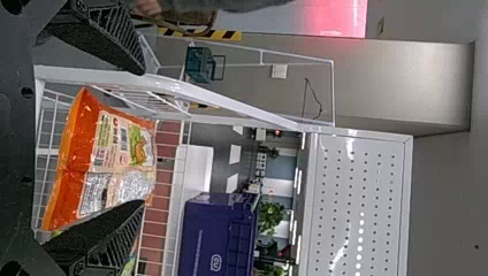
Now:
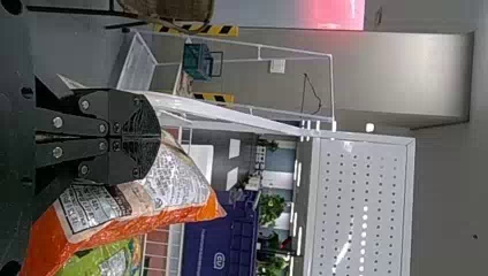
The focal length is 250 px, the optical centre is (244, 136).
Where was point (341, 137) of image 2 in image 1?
[339, 133]
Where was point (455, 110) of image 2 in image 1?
[455, 119]
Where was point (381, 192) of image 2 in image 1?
[378, 190]
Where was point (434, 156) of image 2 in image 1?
[435, 165]
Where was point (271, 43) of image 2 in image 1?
[273, 48]
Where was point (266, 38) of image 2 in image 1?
[269, 44]
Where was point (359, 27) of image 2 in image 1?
[361, 35]
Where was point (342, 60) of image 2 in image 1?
[343, 67]
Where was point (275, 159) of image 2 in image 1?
[276, 166]
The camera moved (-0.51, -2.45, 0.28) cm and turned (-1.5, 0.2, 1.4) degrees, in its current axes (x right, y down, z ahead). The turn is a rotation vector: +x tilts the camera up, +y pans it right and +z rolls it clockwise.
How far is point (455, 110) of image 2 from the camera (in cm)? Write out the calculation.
Same point in image 1: (455, 119)
Lens distortion: small
Without the rotation = (455, 119) rotated by (1.5, -0.2, -1.4) degrees = (453, 107)
Shift in y = 107 - 110 = -3 px, too small to triangulate
Depth: about 195.3 cm
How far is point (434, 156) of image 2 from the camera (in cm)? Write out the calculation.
Same point in image 1: (435, 165)
Lens distortion: small
Without the rotation = (435, 165) rotated by (1.5, -0.2, -1.4) degrees = (434, 154)
Shift in y = 154 - 156 = -2 px, too small to triangulate
Depth: about 229.0 cm
